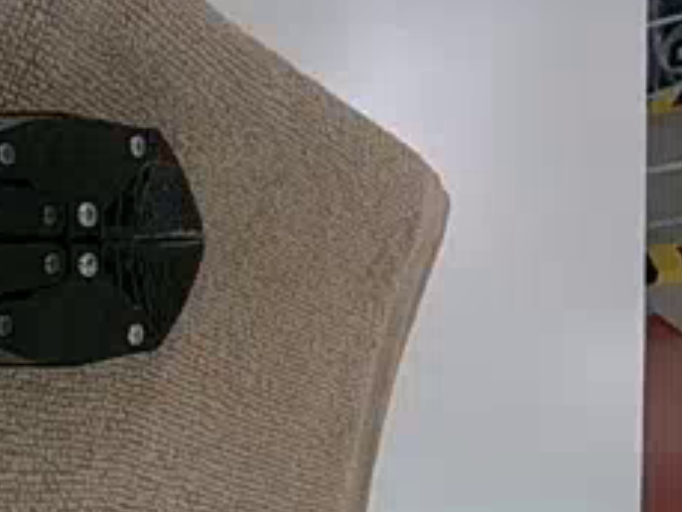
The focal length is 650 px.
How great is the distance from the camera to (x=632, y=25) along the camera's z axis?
50.8 cm

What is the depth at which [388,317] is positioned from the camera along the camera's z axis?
27.4 cm

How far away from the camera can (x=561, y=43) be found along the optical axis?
424mm

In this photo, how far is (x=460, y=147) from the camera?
336 mm

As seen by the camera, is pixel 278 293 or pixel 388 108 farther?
pixel 388 108

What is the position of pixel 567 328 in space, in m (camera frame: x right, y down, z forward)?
(0.137, 0.044, 0.380)

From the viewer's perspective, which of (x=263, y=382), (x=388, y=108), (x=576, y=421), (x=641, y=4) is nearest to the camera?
(x=263, y=382)

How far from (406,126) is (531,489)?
0.199 meters

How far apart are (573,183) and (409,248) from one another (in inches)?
7.13

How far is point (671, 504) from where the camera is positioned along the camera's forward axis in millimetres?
2378

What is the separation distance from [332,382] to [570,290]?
199 mm

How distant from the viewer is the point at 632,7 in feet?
1.686

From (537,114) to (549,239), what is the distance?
8.0 cm

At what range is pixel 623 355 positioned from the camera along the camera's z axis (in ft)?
1.368

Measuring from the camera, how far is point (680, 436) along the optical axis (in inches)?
98.59

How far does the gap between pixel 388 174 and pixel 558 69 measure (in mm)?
211

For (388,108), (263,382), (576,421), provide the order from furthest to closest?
(576,421), (388,108), (263,382)

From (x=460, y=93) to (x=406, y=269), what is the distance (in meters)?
0.117

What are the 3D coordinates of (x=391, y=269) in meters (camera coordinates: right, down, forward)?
(0.022, 0.006, 0.275)

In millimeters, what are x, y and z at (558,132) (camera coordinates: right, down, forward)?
(142, -81, 406)

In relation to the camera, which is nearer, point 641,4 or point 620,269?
point 620,269

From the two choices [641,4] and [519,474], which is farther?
[641,4]

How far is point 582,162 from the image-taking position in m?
0.420
